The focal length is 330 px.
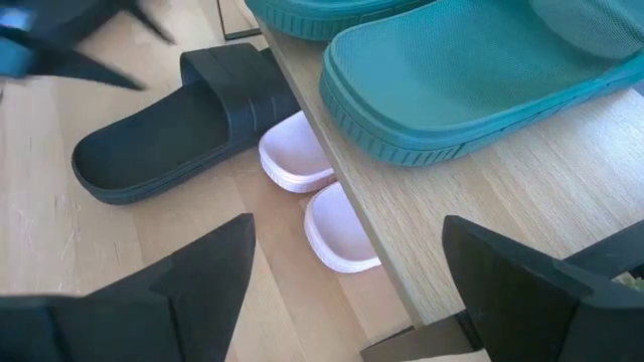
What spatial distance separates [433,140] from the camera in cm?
12.9

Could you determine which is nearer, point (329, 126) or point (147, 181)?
point (329, 126)

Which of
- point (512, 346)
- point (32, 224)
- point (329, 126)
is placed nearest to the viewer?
point (512, 346)

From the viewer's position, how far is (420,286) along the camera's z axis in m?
0.126

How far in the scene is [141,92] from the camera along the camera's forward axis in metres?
0.358

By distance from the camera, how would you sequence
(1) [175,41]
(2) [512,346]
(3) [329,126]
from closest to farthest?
(2) [512,346]
(3) [329,126]
(1) [175,41]

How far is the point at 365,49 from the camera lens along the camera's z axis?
0.154 m

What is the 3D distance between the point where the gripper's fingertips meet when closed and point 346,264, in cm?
16.3

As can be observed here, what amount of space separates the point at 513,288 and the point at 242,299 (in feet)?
0.233

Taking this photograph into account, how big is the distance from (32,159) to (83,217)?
88mm

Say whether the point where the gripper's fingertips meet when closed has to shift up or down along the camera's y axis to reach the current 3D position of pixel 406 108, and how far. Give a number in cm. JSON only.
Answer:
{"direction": "up", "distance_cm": 5.0}

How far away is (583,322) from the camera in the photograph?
5.5cm

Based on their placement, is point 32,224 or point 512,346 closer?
point 512,346

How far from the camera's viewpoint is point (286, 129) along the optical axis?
0.316 m

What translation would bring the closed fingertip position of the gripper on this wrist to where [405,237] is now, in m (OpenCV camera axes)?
(0.024, 0.004, 0.026)

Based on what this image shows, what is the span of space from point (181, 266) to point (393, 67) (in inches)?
4.99

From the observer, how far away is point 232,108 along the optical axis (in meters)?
0.319

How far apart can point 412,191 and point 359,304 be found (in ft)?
0.511

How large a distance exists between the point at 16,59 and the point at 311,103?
20.3 centimetres

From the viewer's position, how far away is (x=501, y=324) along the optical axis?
0.077m

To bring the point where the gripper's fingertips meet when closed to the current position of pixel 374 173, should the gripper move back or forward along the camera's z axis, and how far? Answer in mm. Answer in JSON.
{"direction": "forward", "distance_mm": 40}

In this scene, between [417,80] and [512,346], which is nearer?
[512,346]

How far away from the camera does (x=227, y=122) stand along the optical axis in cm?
32.0

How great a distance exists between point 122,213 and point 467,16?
0.303 m

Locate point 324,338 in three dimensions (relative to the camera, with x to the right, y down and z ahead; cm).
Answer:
(0.4, 12.1, 25.4)

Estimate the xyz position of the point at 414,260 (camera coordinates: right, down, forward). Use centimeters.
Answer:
(3.8, 3.2, 13.1)

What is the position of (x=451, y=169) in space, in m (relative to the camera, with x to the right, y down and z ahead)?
(0.061, -0.006, 0.151)
